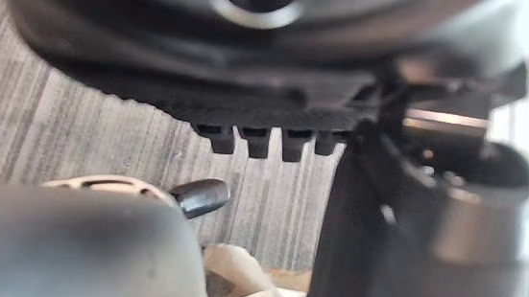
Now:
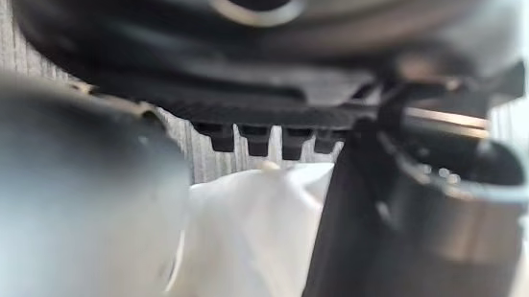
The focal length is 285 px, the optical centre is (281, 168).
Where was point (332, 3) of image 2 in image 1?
moved
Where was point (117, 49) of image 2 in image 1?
on the gripper
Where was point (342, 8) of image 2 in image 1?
moved
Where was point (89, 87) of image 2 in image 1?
on the gripper
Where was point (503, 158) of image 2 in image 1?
on the gripper
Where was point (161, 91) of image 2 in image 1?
on the gripper
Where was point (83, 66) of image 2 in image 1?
on the gripper
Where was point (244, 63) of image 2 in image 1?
on the gripper
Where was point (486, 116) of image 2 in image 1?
on the gripper
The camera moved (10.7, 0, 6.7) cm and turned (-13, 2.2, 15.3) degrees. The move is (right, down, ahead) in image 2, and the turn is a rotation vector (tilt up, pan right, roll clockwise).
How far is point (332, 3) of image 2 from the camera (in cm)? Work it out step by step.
Same point in image 1: it moved, so can't triangulate
Depth by eye ≈ 4.8 cm
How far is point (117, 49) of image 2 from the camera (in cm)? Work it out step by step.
Same point in image 1: it moves with the camera, so can't triangulate
Depth by eye ≈ 5.6 cm
